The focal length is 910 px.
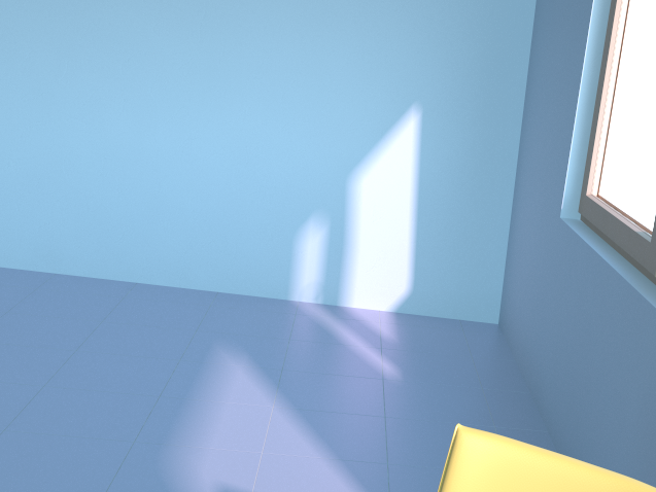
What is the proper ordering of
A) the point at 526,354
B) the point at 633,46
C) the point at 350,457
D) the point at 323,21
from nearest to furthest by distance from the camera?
the point at 350,457 < the point at 633,46 < the point at 526,354 < the point at 323,21

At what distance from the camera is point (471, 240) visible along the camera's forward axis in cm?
432

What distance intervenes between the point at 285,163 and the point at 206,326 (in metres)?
0.87

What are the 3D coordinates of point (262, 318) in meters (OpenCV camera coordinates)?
(-0.29, 0.32, 4.12)

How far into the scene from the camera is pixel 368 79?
14.0 feet

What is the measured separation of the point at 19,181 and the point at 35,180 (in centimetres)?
8

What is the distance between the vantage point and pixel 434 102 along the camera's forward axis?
4.26m

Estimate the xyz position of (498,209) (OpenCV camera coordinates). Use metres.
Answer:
(0.81, -0.17, 4.30)

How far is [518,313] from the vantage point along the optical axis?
3898 millimetres

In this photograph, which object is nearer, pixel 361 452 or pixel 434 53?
pixel 361 452

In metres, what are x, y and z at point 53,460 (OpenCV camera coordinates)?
(-0.78, 0.61, 2.70)

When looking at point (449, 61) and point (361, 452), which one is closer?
point (361, 452)

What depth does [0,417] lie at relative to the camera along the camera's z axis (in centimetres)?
295

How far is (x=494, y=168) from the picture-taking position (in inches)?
169

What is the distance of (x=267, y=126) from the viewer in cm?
429

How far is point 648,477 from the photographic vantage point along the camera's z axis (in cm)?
215

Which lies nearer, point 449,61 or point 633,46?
point 633,46

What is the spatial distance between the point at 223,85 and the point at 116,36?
21.0 inches

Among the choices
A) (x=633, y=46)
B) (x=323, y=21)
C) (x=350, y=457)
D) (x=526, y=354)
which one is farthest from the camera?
(x=323, y=21)

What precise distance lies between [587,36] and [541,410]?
1361 millimetres

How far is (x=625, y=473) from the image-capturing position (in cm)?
232

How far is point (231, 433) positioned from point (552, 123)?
1.74m

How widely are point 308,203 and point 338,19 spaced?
2.85 ft
